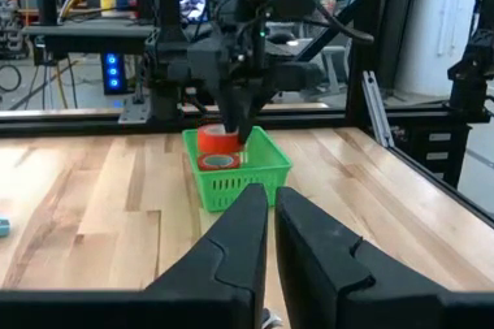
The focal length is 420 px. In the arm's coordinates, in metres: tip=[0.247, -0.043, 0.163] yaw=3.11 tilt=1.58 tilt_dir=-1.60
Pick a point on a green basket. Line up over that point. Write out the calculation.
Green basket: pixel (224, 190)
Going straight down, the gripper lands: below the picture
Error right in the picture ~ -0.020 m
Error up in the picture ~ 0.348 m
Picture right, in the arm's axes = (cos(yaw), sin(yaw)) = (cos(3.11), sin(3.11)) = (-1.000, 0.032)
Picture up, in the arm's axes = (-sin(yaw), cos(yaw)) = (-0.032, -1.000)
Move = error right * picture right + error up * picture up = -0.020 * (-1.000, 0.032) + 0.348 * (-0.032, -1.000) = (0.009, -0.349) m
Goal = tip + move = (0.247, -0.043) + (0.009, -0.349) = (0.256, -0.392) m
Length of the move = sqrt(0.009**2 + (-0.349)**2) = 0.349 m
Lined up before moving (within 0.02 m)? 0.349 >= 0.02, so no
